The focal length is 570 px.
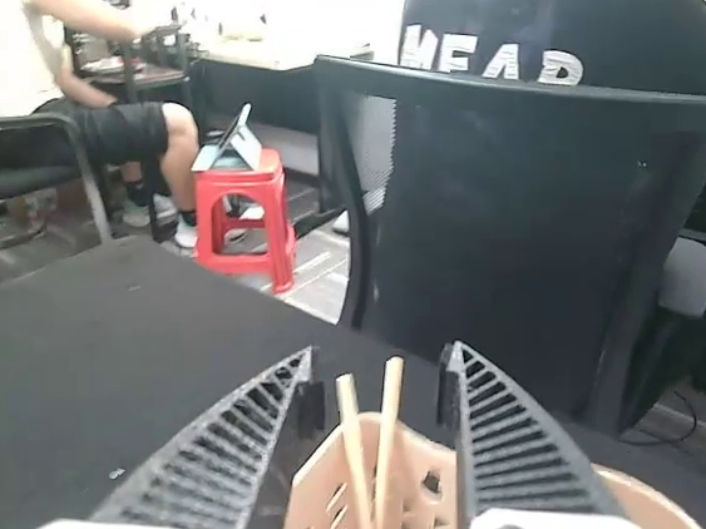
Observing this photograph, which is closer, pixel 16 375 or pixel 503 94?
pixel 16 375

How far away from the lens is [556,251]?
63.7 centimetres

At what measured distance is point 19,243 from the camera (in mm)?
2042

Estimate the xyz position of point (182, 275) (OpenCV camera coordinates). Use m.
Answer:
(-0.171, 0.011, 0.576)

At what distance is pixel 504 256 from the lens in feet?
2.189

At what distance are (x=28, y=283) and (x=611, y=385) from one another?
0.650 m

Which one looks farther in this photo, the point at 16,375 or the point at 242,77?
the point at 242,77

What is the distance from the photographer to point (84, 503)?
14.49 inches

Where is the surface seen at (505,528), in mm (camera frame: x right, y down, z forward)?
(20, 35, 75)

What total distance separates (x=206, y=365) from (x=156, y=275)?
150 millimetres

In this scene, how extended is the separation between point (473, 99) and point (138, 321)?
39.3 centimetres

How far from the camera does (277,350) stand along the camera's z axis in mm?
485

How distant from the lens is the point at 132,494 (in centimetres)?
8.5

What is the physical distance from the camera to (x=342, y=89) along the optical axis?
25.71 inches

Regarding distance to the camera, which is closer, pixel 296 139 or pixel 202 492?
pixel 202 492

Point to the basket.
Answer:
[326, 503]

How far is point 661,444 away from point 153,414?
1.125 m

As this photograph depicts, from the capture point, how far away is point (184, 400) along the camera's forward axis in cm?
43.7
